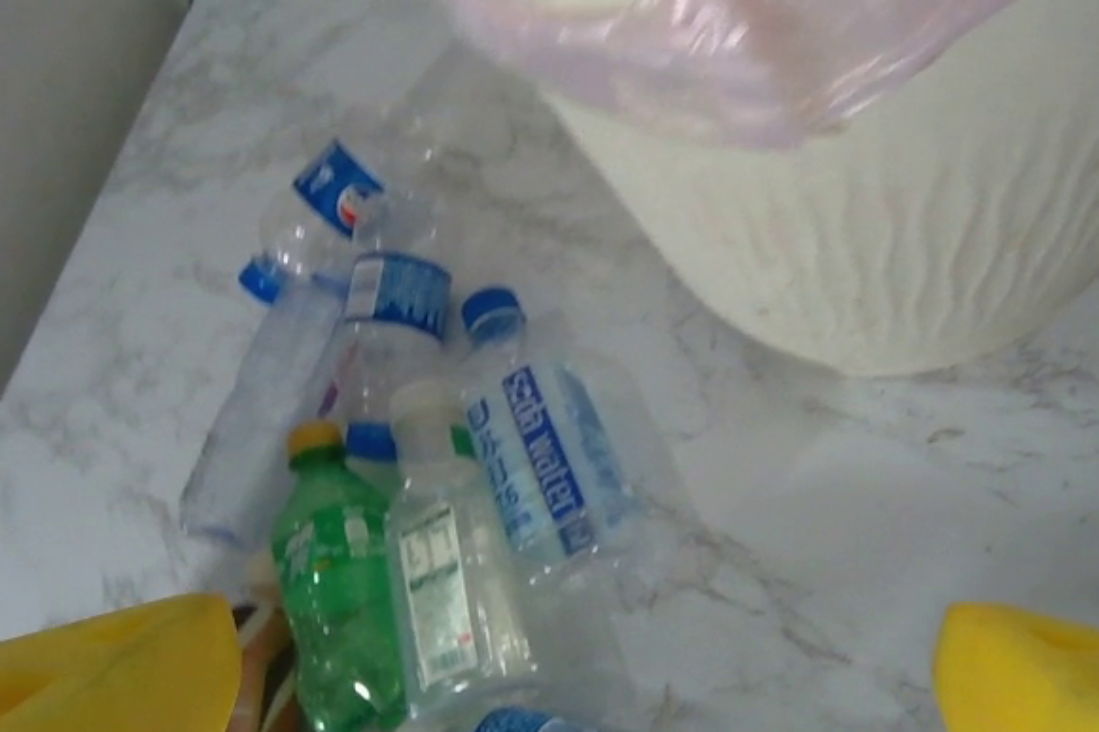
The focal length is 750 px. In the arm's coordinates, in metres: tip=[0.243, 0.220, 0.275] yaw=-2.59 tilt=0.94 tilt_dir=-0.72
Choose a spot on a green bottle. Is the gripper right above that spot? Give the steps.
Green bottle: pixel (328, 534)
Going straight down, the gripper lands at: (820, 690)
Offset right in the picture ~ -0.215 m
Offset up in the picture ~ 0.068 m
Picture right, in the arm's axes = (cos(yaw), sin(yaw)) = (cos(-2.59), sin(-2.59)) = (-0.852, -0.524)
Picture up, in the arm's axes = (-sin(yaw), cos(yaw)) = (0.524, -0.852)
Move = offset right * picture right + offset up * picture up = -0.215 * (-0.852, -0.524) + 0.068 * (0.524, -0.852) = (0.219, 0.055) m
New position = tip + move = (0.243, 0.220) + (0.219, 0.055) = (0.462, 0.275) m
Length of the move = sqrt(0.219**2 + 0.055**2) = 0.226 m
Lined up (within 0.02 m)? 0.226 >= 0.02, so no
